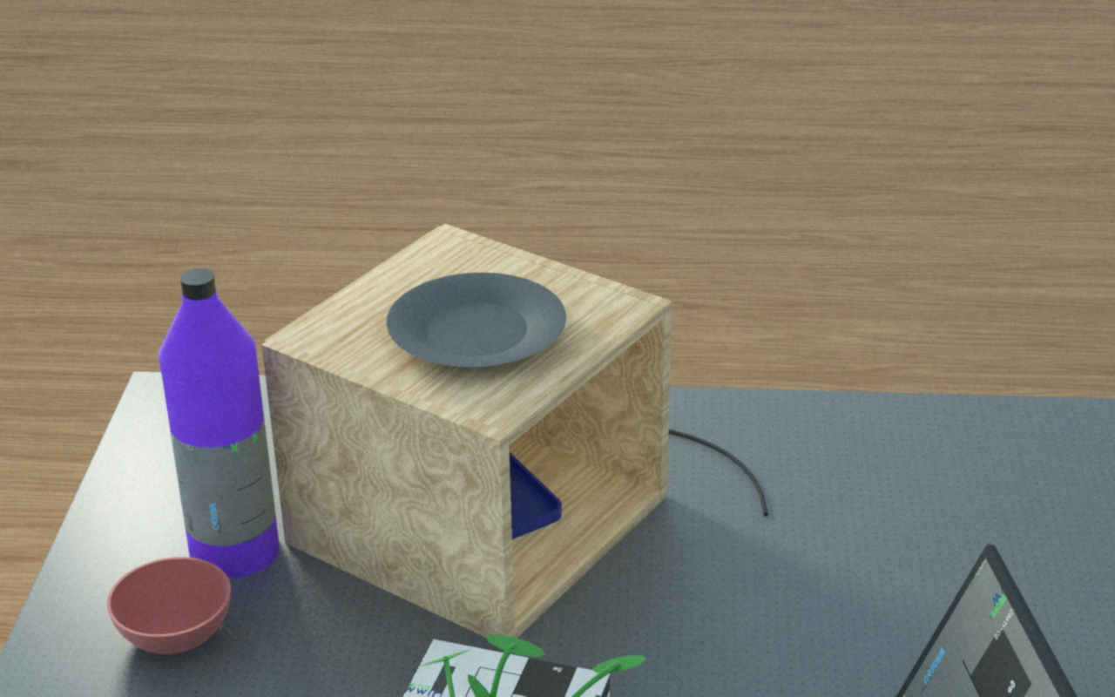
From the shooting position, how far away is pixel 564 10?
17.186 feet

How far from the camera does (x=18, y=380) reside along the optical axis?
3.69 meters

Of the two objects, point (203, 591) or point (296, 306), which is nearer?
point (203, 591)

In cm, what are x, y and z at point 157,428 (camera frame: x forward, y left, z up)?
(200.7, 43.1, -8.6)

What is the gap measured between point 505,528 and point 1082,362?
2327 millimetres

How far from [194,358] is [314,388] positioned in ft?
0.36

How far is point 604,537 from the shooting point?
5.963 feet

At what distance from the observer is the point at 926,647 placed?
158.4 cm

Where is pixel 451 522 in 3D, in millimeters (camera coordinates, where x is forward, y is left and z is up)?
(1669, 95, -156)

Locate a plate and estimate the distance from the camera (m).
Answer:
(476, 319), 1.738 m

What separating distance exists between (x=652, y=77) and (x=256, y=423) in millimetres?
3257

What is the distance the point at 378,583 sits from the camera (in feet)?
5.83

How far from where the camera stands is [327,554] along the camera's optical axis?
1805 millimetres

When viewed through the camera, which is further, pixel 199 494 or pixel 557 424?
pixel 557 424

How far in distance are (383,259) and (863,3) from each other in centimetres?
187.7

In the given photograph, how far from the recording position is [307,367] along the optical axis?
1.69 meters

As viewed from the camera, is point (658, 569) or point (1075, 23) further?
point (1075, 23)

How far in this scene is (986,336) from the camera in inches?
148.61
